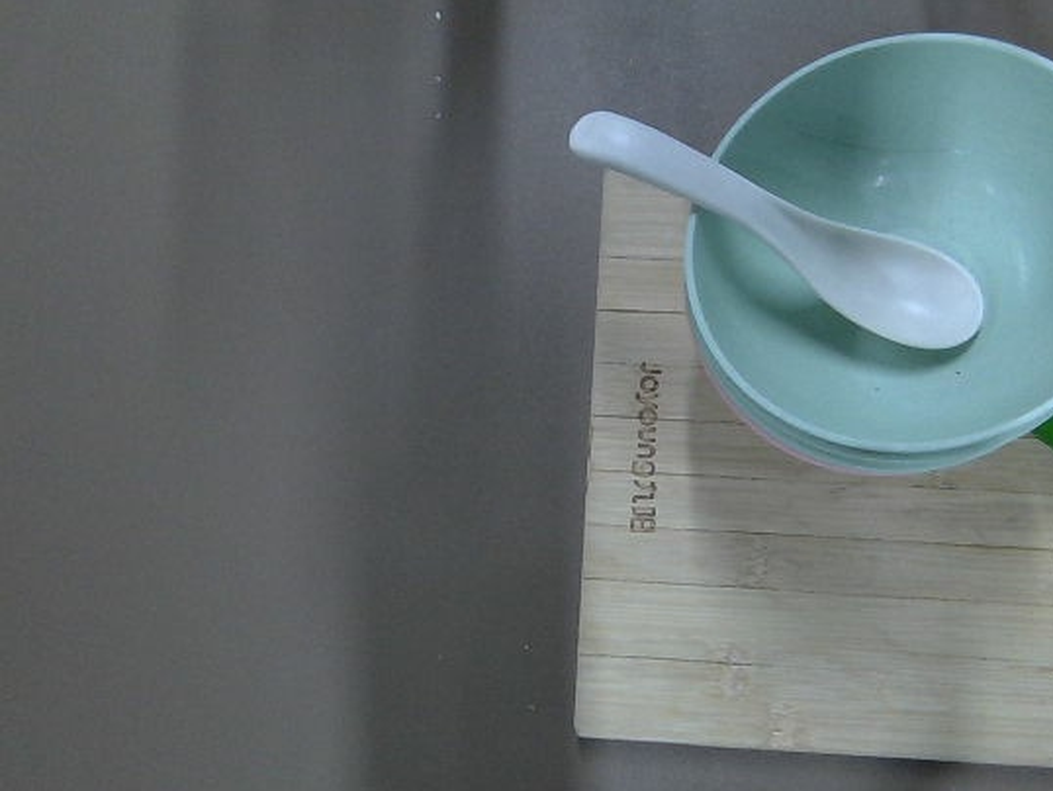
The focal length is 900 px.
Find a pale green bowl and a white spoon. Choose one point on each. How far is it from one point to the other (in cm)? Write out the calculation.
Pale green bowl: at (954, 141), depth ≈ 31.0 cm
White spoon: at (893, 286), depth ≈ 31.3 cm
Difference in the image plane ≈ 5.3 cm
Depth difference = 31.3 - 31.0 = 0.3 cm
Total distance = √(difference in the image plane² + depth difference²) = √(5.3² + 0.3²) = 5.3 cm
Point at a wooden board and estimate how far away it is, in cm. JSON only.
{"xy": [803, 609], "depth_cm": 37.2}
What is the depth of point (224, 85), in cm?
41.3
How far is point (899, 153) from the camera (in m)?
0.320
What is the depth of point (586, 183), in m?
0.399
